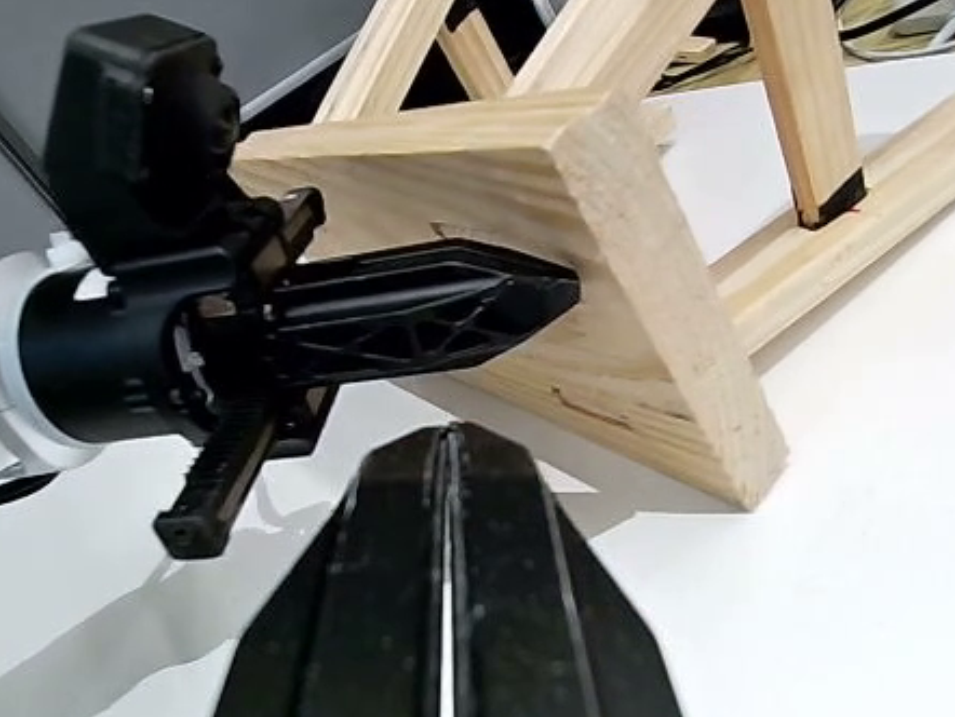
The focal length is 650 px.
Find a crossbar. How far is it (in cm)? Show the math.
Location: (804, 83)
Opposite edges: (760, 71), (841, 56)
Size in the image = √((841 - 760)² + (71 - 56)²) = 82 px
Real size ≈ 3.0 cm
Distance = focal length · real size / size in the image = 650 · 3.0 / 82 = 23.8 cm
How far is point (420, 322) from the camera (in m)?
0.162
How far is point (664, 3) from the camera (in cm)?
16.8
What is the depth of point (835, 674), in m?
0.166
